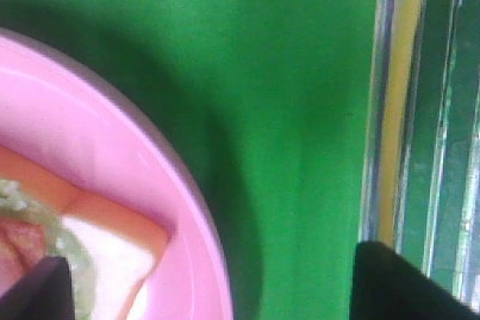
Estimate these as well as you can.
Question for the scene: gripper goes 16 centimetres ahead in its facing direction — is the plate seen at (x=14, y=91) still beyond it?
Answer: no
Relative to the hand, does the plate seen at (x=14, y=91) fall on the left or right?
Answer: Left, judging by the image.
